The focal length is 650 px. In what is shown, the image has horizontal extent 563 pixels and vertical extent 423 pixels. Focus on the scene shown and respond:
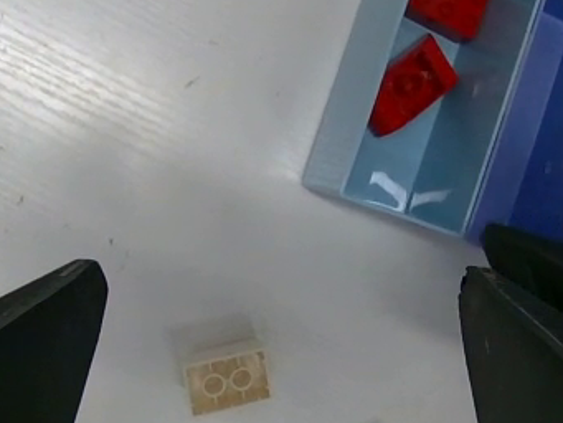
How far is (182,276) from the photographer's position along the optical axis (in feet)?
1.23

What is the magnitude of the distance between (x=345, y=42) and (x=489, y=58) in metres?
0.08

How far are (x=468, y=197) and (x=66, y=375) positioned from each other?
0.853 feet

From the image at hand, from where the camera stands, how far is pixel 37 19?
0.34m

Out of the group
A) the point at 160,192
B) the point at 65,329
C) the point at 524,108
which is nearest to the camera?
the point at 65,329

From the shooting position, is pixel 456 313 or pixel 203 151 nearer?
pixel 203 151

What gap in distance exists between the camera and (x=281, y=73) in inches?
14.83

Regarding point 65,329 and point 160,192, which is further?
point 160,192

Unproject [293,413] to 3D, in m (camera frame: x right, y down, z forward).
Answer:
(0.007, 0.126, 0.403)

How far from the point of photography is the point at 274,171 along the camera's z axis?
1.255 feet

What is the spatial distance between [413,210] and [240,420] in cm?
16.5

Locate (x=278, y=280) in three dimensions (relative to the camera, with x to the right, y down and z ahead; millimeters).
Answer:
(-2, 41, 391)

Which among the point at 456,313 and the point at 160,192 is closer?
the point at 160,192

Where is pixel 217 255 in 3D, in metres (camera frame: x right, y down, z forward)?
(-0.037, 0.025, 0.379)

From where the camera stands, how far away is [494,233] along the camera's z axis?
285mm

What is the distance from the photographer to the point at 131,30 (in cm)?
35.3

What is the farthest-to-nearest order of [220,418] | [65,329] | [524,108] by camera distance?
[524,108], [220,418], [65,329]

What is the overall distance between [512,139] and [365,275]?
13.2cm

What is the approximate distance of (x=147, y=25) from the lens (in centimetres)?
35.5

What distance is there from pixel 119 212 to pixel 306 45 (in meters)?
0.14

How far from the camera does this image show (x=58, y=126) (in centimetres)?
34.9

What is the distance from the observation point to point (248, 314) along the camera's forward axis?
15.28 inches

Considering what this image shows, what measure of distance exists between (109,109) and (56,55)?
0.04 metres
